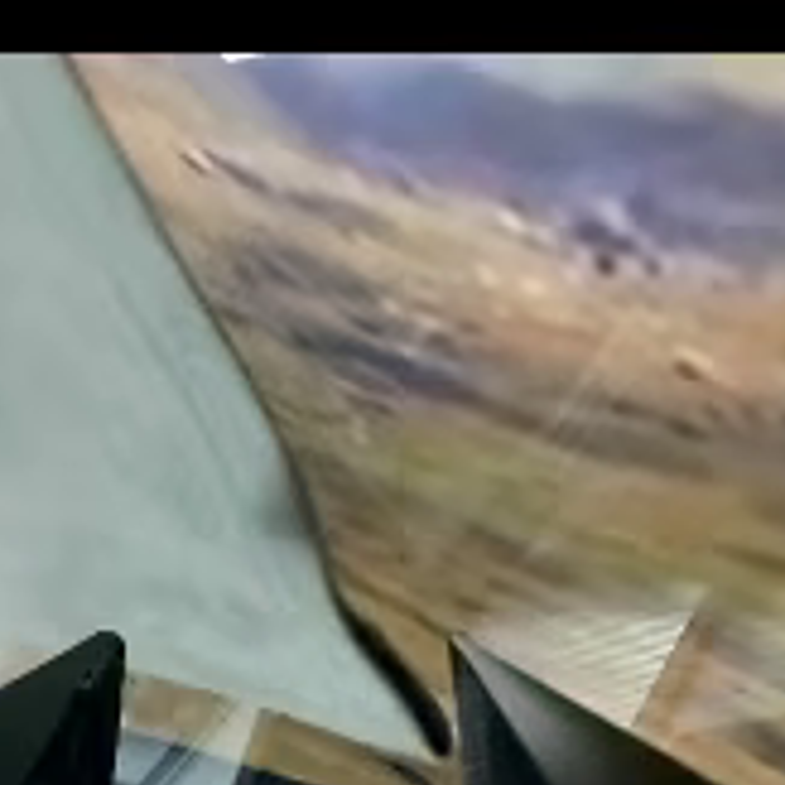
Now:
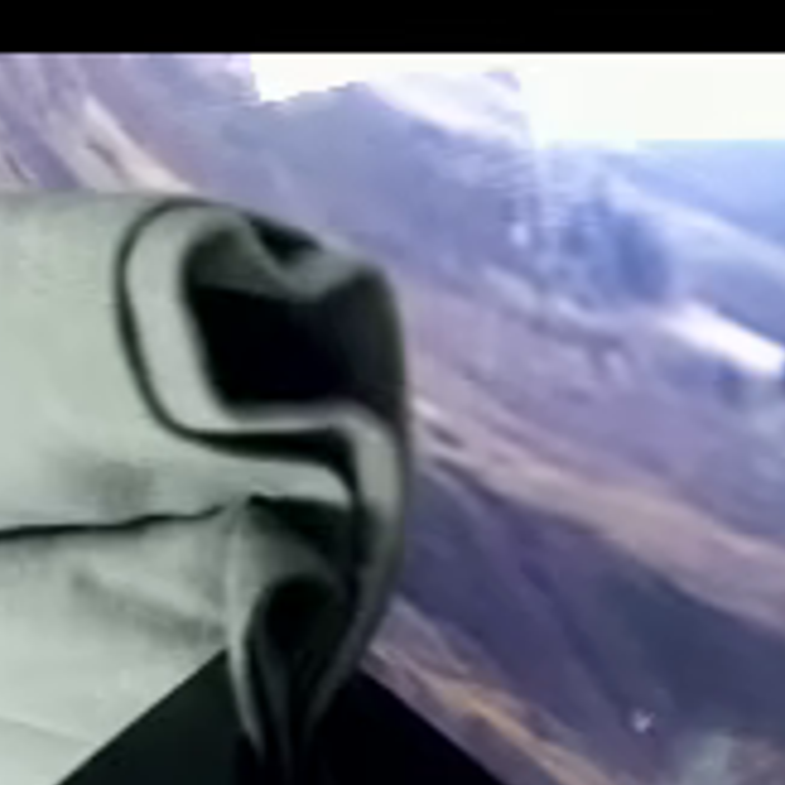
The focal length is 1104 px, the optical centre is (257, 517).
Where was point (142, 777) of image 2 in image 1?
on the gripper
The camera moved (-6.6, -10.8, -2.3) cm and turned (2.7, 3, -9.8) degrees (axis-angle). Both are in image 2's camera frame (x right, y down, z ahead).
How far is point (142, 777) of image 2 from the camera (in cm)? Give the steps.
Match in image 1: it moves with the camera, so can't triangulate
Depth by eye ≈ 11.6 cm
